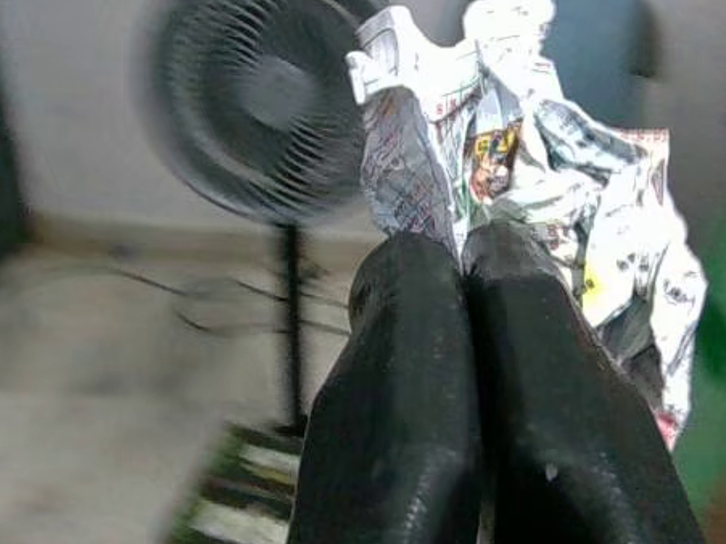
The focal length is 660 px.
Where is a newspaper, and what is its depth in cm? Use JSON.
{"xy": [477, 140], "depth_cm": 11.2}
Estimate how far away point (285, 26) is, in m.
0.600
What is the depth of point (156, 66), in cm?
59.2
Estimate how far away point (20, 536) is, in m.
0.892
